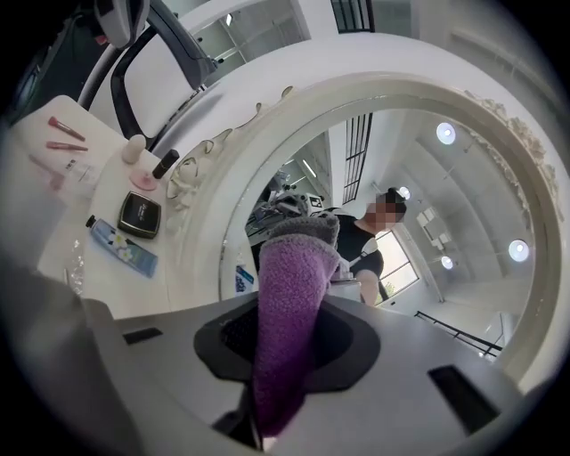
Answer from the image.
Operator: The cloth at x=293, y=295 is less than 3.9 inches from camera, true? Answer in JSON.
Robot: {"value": true}
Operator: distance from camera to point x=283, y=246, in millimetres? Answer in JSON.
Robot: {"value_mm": 78}
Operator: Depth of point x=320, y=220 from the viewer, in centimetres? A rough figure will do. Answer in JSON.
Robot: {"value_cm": 9}
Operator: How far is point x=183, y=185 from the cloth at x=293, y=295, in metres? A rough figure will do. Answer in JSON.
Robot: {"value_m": 0.23}
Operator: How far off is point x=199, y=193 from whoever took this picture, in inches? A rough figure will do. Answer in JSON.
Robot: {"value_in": 6}
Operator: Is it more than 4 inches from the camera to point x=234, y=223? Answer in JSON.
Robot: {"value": true}
